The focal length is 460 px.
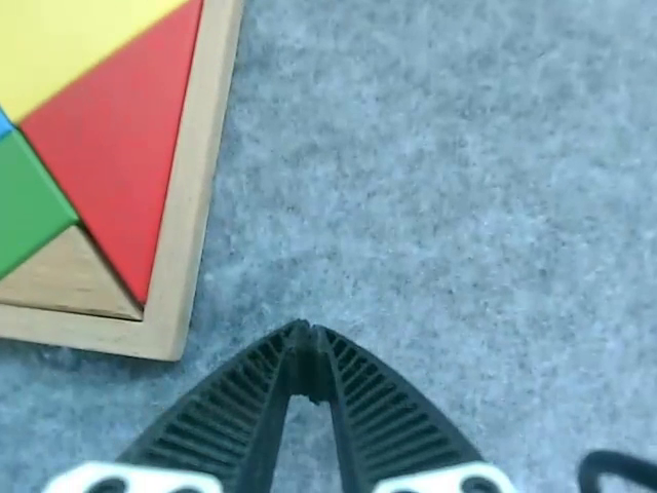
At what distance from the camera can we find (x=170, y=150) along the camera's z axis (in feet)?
0.45

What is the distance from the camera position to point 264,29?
0.15 metres

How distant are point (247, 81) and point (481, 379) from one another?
0.375 ft

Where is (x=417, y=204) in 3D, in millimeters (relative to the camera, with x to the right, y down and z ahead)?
(23, -13, 139)

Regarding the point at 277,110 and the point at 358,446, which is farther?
the point at 277,110

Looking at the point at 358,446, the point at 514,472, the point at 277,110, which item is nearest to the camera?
the point at 358,446

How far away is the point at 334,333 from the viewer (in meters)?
0.12

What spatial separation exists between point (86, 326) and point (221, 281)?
0.124ft

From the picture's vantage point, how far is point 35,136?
137mm

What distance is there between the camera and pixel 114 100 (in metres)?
0.14

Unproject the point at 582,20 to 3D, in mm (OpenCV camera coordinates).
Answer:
(77, -72, 147)

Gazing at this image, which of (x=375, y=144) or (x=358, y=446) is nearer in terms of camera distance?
(x=358, y=446)

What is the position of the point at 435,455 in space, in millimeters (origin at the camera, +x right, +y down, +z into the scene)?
(17, 37, 83)

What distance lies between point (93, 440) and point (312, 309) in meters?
0.07

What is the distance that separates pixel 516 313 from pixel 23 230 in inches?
5.62

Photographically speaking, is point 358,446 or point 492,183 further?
point 492,183

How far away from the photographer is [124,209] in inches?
5.24

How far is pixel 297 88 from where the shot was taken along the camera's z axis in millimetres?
146

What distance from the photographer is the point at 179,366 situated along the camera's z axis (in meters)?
0.14

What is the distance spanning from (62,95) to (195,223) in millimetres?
57

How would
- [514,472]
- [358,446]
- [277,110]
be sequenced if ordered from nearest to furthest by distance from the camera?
[358,446] → [514,472] → [277,110]

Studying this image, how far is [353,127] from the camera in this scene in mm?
144

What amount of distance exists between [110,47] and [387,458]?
13.7 centimetres
